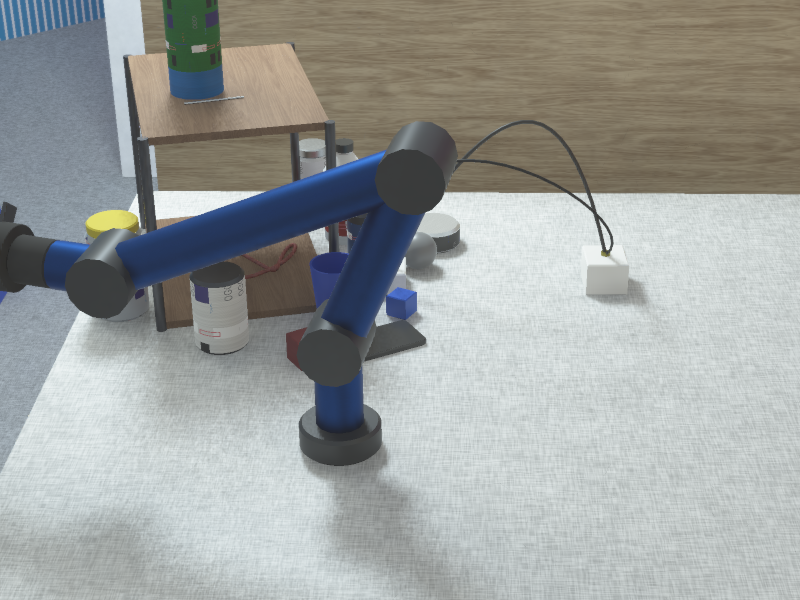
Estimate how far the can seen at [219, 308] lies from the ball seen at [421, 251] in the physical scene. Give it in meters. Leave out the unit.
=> 0.36
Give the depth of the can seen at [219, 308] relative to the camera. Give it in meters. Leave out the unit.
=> 1.92
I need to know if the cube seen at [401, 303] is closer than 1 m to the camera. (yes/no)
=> No
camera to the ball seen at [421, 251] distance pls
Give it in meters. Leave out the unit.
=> 2.15
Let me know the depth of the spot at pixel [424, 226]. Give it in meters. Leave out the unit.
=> 2.24
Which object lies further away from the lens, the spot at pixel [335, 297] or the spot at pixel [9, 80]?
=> spot at pixel [9, 80]
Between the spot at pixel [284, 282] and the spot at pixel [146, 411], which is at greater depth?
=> spot at pixel [284, 282]
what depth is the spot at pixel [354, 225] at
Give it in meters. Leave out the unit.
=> 2.16
